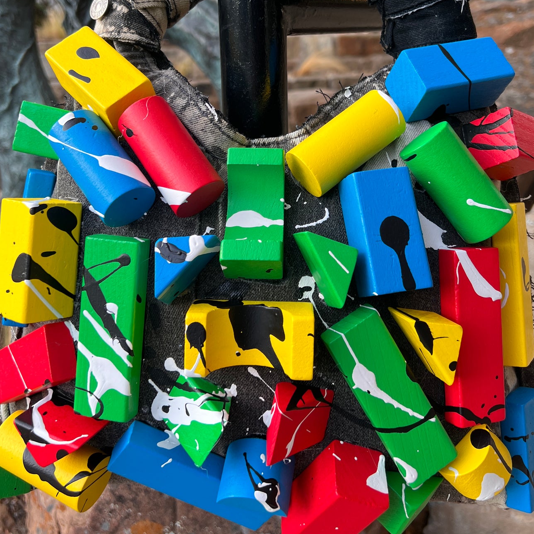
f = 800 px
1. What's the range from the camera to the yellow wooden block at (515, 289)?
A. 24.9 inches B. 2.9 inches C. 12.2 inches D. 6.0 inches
C.
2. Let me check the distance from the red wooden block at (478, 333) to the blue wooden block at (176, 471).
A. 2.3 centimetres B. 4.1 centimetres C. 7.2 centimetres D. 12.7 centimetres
D.
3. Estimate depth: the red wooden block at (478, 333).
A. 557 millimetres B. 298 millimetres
B.
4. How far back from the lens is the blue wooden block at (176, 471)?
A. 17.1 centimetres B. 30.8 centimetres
B.
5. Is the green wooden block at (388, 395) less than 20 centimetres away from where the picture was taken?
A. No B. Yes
A.
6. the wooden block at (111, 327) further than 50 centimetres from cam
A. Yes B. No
B.
